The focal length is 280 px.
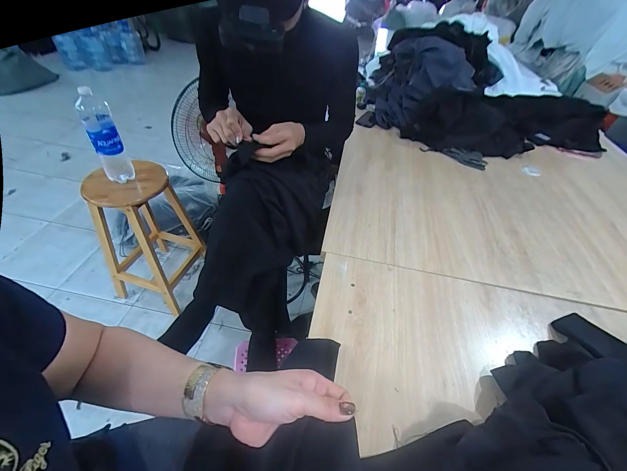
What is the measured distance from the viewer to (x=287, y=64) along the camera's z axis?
23.35 inches

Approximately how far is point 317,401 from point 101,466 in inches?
9.79

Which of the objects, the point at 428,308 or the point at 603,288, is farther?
the point at 603,288

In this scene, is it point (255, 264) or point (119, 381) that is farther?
point (255, 264)

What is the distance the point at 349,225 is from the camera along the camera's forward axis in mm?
749

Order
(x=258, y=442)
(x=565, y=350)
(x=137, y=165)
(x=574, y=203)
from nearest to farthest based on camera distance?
(x=258, y=442) → (x=565, y=350) → (x=574, y=203) → (x=137, y=165)

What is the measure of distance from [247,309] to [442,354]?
0.478 meters

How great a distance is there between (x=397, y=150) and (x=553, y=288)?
0.621 m

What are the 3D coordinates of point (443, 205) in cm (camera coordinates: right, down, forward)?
(38.5, -9.0, 84.0)

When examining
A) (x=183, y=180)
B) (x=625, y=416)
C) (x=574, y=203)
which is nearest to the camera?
(x=625, y=416)

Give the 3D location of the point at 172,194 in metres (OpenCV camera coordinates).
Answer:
(-0.575, -0.169, 1.155)

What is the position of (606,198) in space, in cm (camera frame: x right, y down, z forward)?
(96.8, -12.1, 93.4)

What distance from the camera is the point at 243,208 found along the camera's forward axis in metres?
0.696

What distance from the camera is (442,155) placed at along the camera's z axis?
103.0 centimetres

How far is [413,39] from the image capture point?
1059 millimetres

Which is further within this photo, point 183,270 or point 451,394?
point 183,270

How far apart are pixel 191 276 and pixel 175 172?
27.52 inches

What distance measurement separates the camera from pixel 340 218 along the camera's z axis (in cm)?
76.2

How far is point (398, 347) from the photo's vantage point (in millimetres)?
518

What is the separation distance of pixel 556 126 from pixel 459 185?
638 mm

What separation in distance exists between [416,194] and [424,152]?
0.869 feet

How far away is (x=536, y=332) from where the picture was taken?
1.858 ft

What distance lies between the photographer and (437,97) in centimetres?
101.6
